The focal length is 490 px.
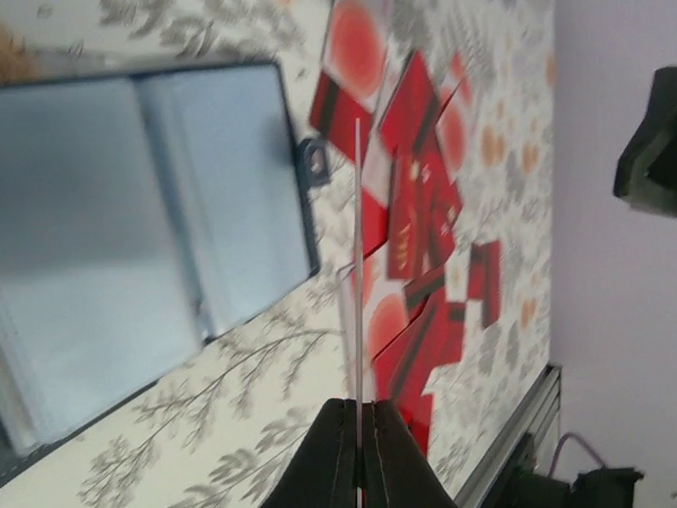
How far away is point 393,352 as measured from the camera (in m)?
0.324

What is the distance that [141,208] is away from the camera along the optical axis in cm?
15.7

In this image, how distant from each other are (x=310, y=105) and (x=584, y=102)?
63.2 centimetres

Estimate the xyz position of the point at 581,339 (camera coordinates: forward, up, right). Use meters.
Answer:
(0.785, -0.140, 0.397)

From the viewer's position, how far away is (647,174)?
0.589 feet

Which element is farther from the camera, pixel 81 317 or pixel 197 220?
pixel 197 220

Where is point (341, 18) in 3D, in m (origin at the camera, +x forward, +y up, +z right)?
(0.262, 0.127, 0.002)

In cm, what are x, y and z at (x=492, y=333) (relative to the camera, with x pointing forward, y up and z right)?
(51.0, -8.3, 16.2)

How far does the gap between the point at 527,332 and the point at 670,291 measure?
0.257m

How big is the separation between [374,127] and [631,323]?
645 millimetres

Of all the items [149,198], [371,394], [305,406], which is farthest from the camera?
[371,394]

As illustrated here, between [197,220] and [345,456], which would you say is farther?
[197,220]

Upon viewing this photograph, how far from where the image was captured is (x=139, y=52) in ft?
0.550

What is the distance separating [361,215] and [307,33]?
0.334ft

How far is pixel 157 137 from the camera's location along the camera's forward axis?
0.534ft

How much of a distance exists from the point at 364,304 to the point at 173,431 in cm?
13.4

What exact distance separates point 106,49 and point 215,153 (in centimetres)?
4.8

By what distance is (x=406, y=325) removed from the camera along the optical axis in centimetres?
34.0

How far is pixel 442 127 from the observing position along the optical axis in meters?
0.370

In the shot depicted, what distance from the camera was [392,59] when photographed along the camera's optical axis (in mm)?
308

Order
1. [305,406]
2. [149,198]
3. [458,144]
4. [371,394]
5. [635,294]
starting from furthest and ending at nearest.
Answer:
1. [635,294]
2. [458,144]
3. [371,394]
4. [305,406]
5. [149,198]

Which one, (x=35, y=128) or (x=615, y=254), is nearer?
(x=35, y=128)

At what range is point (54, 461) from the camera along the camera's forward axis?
153mm
